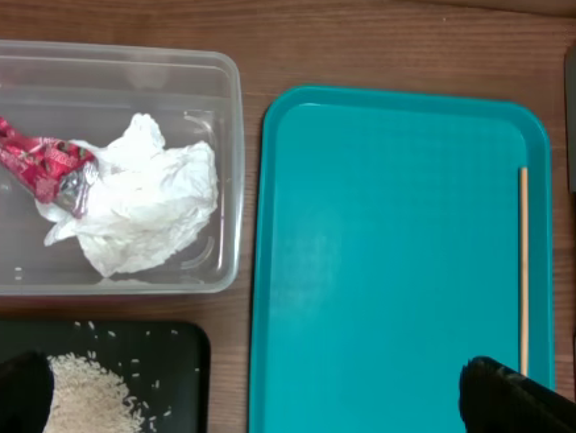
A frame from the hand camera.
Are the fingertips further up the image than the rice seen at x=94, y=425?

Yes.

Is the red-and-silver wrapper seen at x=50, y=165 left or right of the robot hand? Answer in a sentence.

In this image, the red-and-silver wrapper seen at x=50, y=165 sits on the gripper's left.

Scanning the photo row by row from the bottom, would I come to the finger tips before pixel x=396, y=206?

Yes.

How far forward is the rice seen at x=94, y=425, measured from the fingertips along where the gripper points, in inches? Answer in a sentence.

The forward offset of the rice seen at x=94, y=425 from the gripper's fingertips along the approach axis is 7.7 inches.

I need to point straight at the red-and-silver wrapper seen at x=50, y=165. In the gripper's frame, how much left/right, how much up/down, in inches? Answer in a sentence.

The in-plane displacement from the gripper axis to the red-and-silver wrapper seen at x=50, y=165 amounts to 6.8 inches left and 1.7 inches down.

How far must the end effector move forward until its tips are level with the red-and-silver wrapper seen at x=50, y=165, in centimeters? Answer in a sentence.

Projected onto the approach axis, the distance from the fingertips to the red-and-silver wrapper seen at x=50, y=165 comes to 27.0 centimeters.

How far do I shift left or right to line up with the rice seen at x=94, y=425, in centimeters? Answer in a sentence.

The lateral move that lines the hand up with the rice seen at x=94, y=425 is 14.9 centimeters left.

